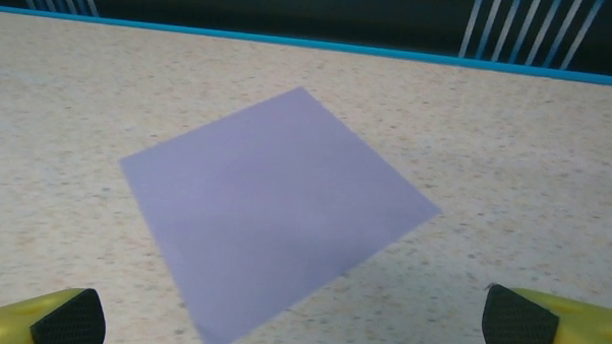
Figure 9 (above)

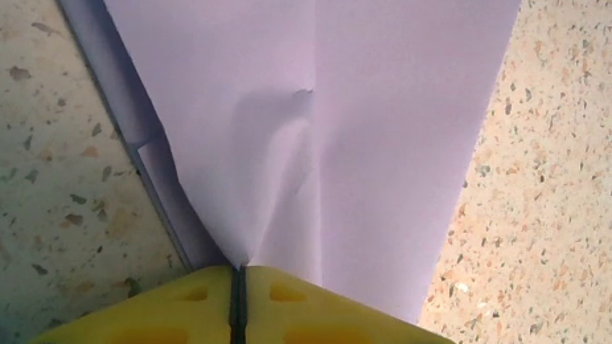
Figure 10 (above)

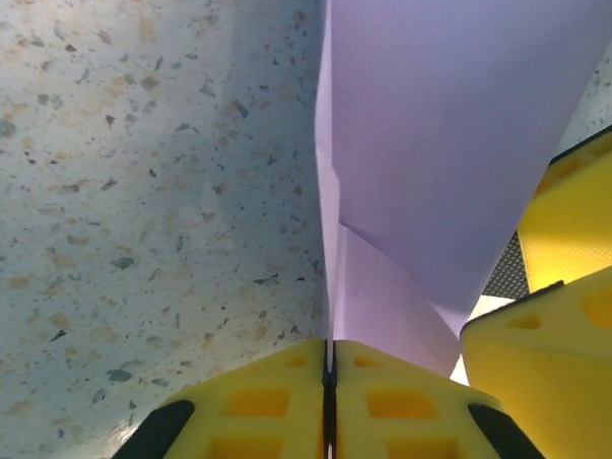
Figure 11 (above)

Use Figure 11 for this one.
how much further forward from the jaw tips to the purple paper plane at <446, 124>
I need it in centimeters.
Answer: 5.6
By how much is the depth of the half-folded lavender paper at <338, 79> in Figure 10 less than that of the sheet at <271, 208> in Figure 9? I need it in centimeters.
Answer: 21.0
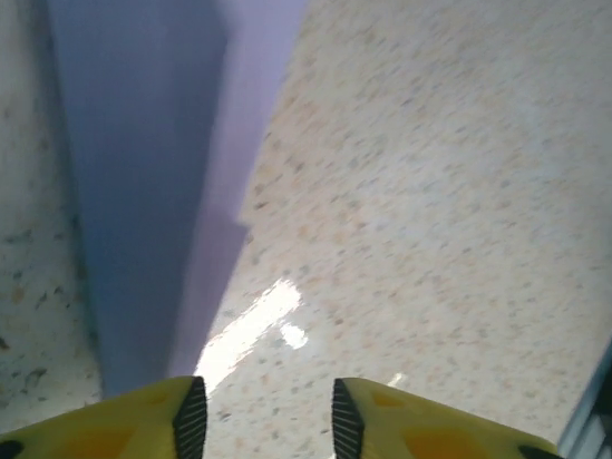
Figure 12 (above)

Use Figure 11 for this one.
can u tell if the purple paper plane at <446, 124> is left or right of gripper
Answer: right
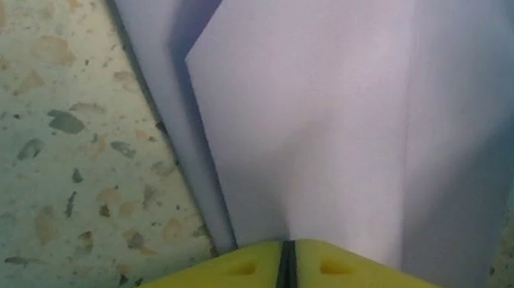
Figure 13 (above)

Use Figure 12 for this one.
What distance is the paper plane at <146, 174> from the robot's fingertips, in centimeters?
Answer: 7.1
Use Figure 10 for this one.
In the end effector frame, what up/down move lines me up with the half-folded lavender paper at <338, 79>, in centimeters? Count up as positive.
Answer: 2.9
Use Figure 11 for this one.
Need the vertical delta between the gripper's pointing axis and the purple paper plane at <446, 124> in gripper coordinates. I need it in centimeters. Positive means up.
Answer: 4.2
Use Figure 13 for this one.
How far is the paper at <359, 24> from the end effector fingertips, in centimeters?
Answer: 4.7
